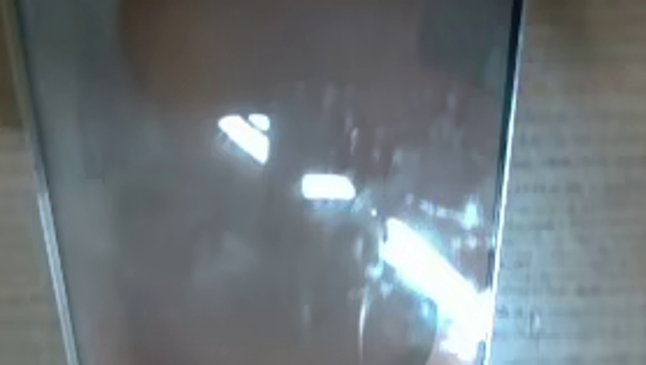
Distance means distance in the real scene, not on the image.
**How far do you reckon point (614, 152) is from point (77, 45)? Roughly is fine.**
9cm.

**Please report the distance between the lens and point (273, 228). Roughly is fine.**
12cm.

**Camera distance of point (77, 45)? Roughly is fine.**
11cm.

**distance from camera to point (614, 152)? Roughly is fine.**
13cm.

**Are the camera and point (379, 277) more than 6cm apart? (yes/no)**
Yes.

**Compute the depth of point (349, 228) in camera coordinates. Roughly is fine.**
12cm.

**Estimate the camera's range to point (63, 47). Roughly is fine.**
11cm.

